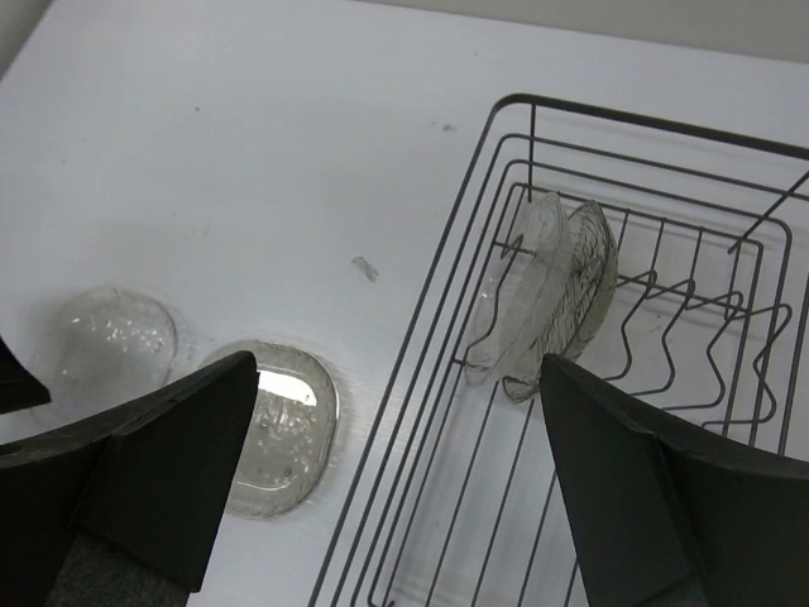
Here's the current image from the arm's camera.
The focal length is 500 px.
**Question:** you're the gripper. is the racked plates @ (546, 288) less than 370 millimetres from your fingertips?
(1) No (2) Yes
**Answer:** (2) Yes

**Question:** Report the distance the smoky plate @ (281, 430) lies ahead of the fingertips along the gripper's heading.
(1) 26 millimetres (2) 106 millimetres (3) 53 millimetres (4) 13 millimetres
**Answer:** (2) 106 millimetres

**Question:** Find the depth of the rack @ (632, 120).
(1) 518 millimetres (2) 351 millimetres
**Answer:** (2) 351 millimetres

